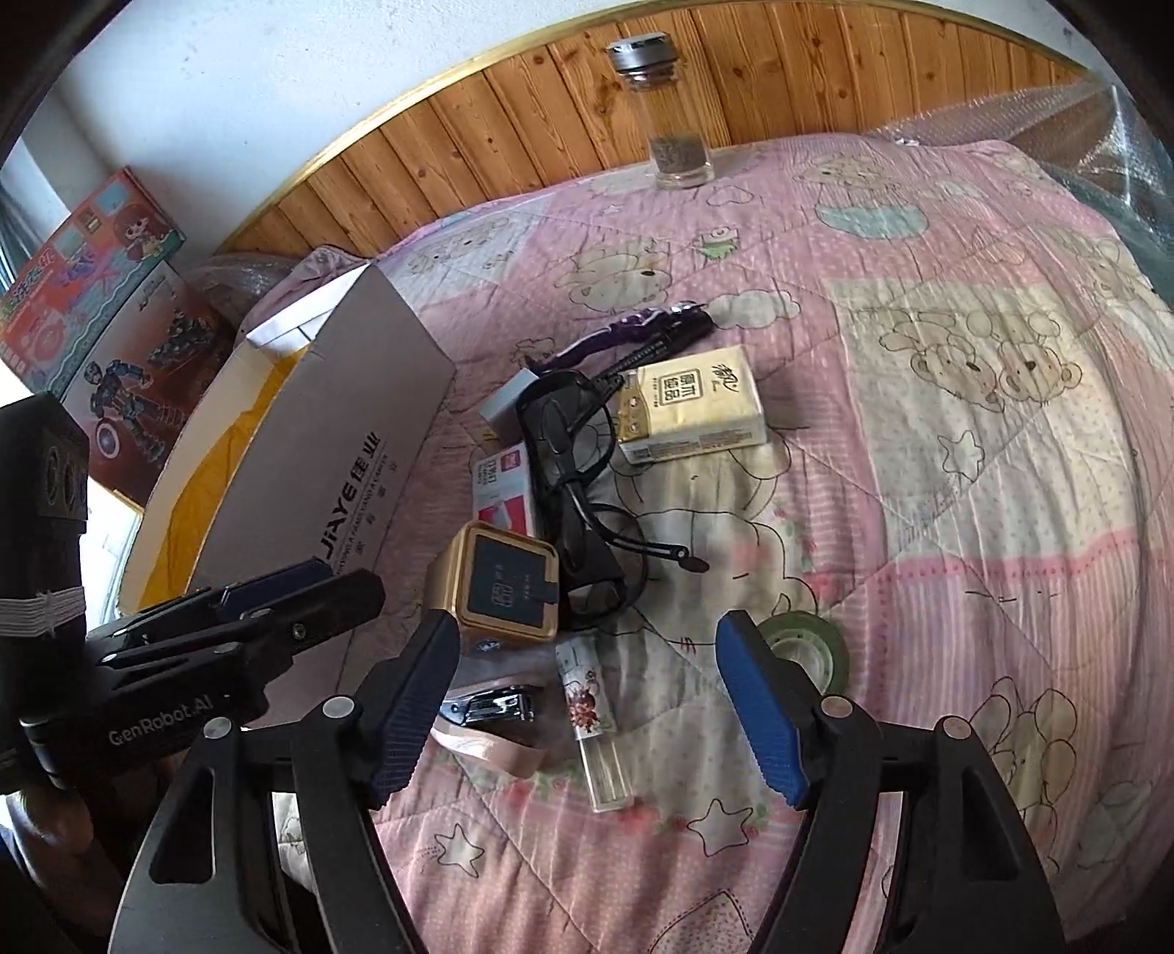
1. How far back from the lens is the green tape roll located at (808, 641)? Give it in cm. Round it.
16
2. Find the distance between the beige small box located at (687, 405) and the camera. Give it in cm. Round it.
22
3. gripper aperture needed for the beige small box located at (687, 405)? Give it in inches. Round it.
3
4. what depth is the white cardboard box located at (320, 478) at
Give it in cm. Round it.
24
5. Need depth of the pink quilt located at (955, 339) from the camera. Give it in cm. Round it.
20
